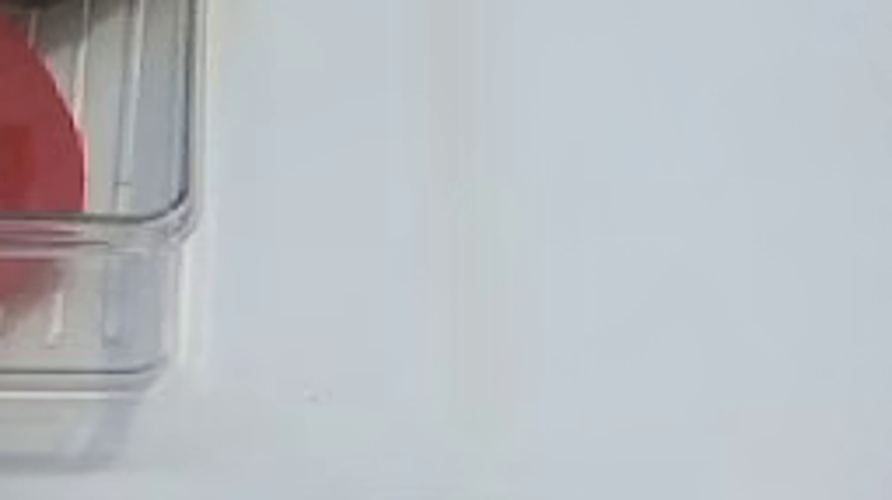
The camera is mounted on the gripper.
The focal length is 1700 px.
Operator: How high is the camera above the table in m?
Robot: Roughly 0.269 m.
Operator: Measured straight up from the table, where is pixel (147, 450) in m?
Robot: Roughly 0.000 m.
